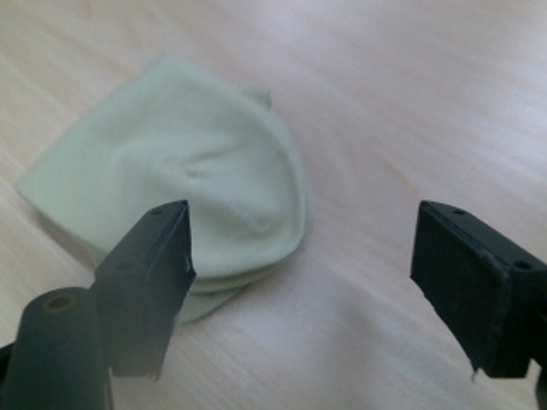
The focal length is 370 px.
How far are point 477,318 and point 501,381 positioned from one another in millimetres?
70

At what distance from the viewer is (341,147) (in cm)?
16.7

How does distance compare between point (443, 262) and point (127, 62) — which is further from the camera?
point (127, 62)

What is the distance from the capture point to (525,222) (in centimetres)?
15.4

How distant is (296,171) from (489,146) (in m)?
0.107

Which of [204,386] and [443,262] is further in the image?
[204,386]

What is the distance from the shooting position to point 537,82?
0.195m

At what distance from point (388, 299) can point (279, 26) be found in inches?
6.13

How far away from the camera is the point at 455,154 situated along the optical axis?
169mm

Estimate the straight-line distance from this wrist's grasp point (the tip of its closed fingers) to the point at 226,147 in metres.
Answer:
0.037

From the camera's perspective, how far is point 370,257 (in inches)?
5.62

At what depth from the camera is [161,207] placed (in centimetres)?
8.9

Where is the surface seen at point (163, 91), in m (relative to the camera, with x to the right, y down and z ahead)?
(-0.041, -0.042, 0.138)

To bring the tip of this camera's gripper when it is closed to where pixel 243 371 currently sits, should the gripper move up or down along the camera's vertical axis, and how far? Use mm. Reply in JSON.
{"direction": "down", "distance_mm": 48}

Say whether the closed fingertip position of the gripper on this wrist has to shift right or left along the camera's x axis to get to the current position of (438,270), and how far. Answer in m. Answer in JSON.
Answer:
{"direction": "right", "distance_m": 0.032}

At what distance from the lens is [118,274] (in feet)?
0.208

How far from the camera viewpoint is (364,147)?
0.168m

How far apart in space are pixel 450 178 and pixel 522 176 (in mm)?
33

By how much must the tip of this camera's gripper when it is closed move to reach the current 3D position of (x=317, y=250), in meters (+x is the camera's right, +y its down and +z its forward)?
(0.009, 0.011, 0.030)

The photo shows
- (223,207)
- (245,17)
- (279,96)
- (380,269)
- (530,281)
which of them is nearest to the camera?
(530,281)

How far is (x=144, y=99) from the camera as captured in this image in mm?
138

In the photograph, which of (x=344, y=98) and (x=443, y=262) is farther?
(x=344, y=98)

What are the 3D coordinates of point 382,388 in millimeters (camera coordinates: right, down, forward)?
(35, 60, 121)

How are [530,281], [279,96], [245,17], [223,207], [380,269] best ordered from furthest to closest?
[245,17], [279,96], [380,269], [223,207], [530,281]

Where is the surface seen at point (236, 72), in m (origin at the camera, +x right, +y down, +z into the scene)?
(-0.019, -0.067, 0.186)

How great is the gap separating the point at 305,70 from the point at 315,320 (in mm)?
124

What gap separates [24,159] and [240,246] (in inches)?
4.33
